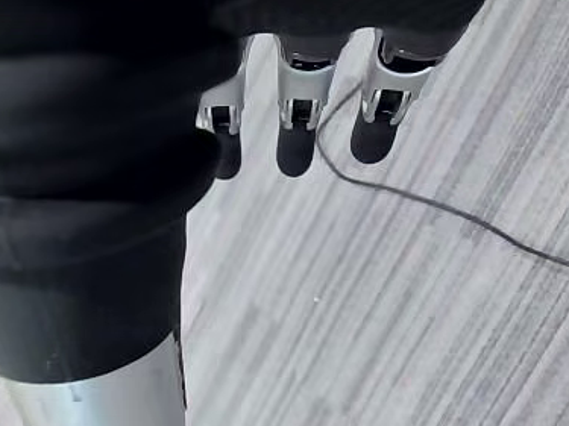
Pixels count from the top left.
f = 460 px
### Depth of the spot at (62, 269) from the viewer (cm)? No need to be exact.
About 6 centimetres

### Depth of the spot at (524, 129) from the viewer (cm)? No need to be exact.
About 76 centimetres

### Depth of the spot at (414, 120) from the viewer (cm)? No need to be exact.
About 90 centimetres

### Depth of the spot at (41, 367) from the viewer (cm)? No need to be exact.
About 6 centimetres

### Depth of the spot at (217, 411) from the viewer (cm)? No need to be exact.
About 91 centimetres

